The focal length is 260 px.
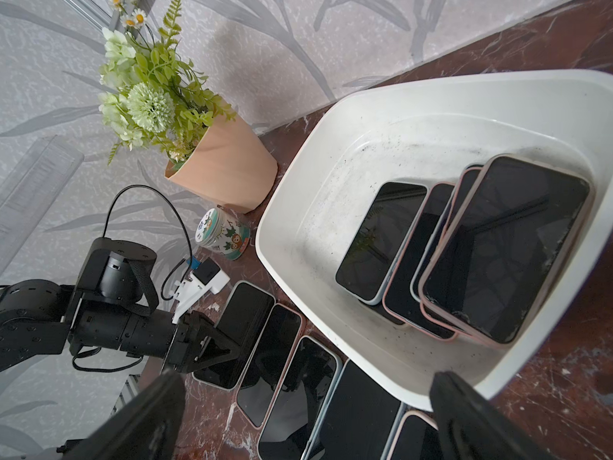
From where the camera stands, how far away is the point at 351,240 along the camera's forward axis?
384 millimetres

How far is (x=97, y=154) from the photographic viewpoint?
64.7 cm

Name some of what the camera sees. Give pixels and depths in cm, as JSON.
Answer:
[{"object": "storage box", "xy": [346, 159], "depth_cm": 46.5}, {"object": "top phone", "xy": [507, 247], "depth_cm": 22.3}]

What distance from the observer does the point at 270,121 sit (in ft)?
2.560

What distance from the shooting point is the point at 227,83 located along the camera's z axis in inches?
27.79

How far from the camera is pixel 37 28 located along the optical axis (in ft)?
1.887

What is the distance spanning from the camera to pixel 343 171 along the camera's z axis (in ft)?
1.509

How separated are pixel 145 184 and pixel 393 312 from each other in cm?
72.3

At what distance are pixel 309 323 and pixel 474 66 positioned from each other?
41.3cm

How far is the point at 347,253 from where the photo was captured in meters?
0.352

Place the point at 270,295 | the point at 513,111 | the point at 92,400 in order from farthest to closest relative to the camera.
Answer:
the point at 92,400 > the point at 270,295 > the point at 513,111

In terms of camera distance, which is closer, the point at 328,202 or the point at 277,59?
the point at 328,202

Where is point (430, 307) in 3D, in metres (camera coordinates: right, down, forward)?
(0.110, 0.064, 0.232)

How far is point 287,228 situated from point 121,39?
36.2cm

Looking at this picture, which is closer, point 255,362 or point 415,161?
point 415,161

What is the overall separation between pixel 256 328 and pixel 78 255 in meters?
0.511

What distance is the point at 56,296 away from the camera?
0.303m

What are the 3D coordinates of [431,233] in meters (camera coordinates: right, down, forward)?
(0.134, 0.004, 0.279)
